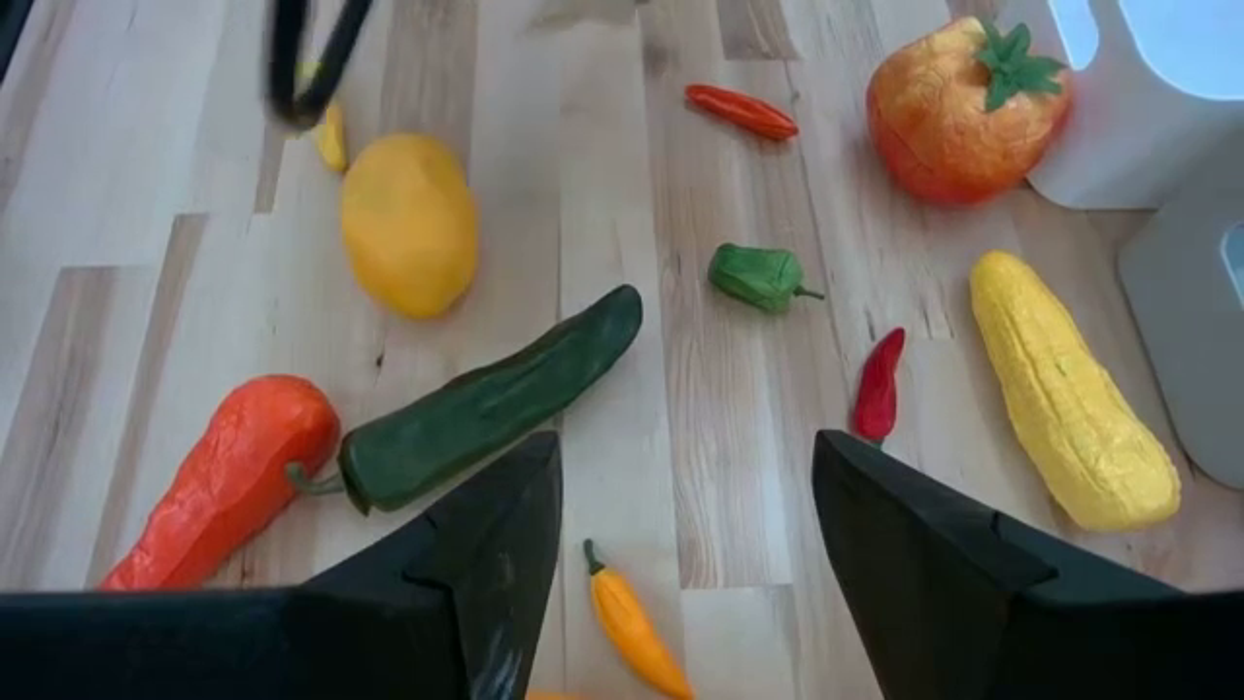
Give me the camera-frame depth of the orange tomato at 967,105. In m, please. about 0.255 metres
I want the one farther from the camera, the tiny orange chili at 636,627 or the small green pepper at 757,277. the small green pepper
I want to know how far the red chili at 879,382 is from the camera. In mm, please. about 263 millimetres
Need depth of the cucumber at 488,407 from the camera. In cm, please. about 23.1 centimetres
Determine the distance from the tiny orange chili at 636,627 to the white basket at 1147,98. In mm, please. about 277 millimetres
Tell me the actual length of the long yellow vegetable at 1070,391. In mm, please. about 114 millimetres
